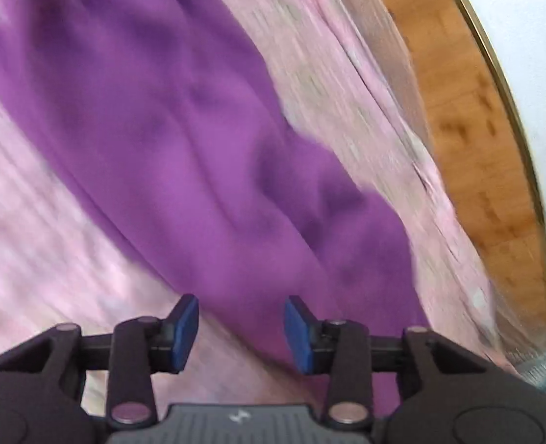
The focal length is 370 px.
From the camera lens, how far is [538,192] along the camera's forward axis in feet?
1.94

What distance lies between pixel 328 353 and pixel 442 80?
0.58 m

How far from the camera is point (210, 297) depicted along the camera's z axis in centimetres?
19.7

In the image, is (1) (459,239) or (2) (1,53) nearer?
(2) (1,53)

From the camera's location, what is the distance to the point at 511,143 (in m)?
0.55

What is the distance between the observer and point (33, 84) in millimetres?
146

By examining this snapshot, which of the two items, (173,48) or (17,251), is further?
(173,48)

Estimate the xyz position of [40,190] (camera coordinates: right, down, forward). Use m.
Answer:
(-0.109, -0.015, 0.147)

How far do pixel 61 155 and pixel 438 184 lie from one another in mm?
640

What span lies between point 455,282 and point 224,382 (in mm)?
632

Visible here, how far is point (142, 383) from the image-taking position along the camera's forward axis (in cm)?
6.7

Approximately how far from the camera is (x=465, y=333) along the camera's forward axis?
0.68 metres

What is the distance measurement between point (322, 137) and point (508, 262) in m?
0.63

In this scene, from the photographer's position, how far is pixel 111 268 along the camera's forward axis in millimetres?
166

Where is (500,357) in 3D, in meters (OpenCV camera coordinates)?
(0.660, 0.382, 0.851)

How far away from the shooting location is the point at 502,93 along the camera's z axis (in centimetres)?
50.7

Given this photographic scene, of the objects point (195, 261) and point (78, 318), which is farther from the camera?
point (195, 261)
